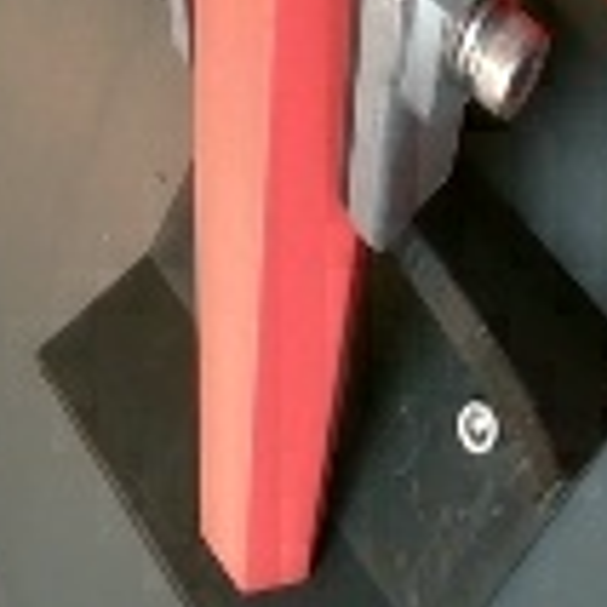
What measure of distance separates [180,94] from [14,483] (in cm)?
12.6

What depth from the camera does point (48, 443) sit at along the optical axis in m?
0.30

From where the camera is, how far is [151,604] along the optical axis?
0.931 feet

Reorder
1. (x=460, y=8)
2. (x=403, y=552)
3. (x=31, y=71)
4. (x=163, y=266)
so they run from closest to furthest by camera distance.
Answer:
(x=460, y=8) → (x=403, y=552) → (x=163, y=266) → (x=31, y=71)

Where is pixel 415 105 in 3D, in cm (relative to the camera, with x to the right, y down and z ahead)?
(1.4, -1.9, 11.2)

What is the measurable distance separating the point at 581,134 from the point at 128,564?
0.17m

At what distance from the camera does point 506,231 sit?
0.20 meters

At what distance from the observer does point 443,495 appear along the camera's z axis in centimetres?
22.3

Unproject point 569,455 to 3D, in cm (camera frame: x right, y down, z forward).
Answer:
(4.4, 1.9, 15.2)

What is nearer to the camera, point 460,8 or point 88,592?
point 460,8

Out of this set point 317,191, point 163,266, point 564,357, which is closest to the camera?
point 317,191

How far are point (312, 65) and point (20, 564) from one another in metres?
0.23

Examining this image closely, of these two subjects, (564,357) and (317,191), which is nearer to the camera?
(317,191)

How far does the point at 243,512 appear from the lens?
0.668 feet

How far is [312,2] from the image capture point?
0.12 metres

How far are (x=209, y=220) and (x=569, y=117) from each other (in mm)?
94

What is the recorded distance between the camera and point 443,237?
182 mm

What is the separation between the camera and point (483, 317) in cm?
17.0

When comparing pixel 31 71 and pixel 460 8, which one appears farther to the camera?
pixel 31 71

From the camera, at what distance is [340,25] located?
0.12 meters

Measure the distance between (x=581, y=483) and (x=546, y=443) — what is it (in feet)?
0.25

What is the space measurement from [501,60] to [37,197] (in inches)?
8.77

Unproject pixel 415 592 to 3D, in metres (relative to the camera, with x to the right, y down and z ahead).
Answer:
(0.028, 0.055, 0.229)
